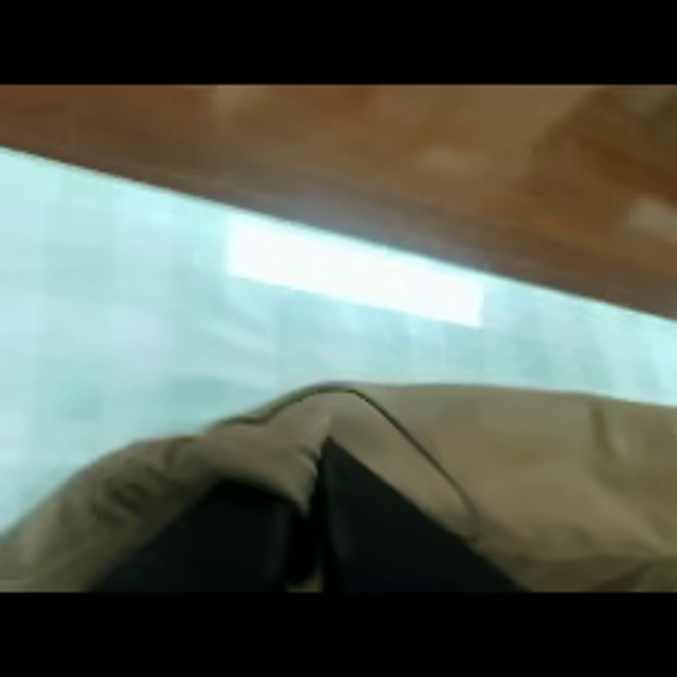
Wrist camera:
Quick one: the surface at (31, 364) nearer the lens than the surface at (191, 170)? Yes
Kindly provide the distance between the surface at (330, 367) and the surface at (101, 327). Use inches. 6.4
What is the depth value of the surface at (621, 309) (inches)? 28.5
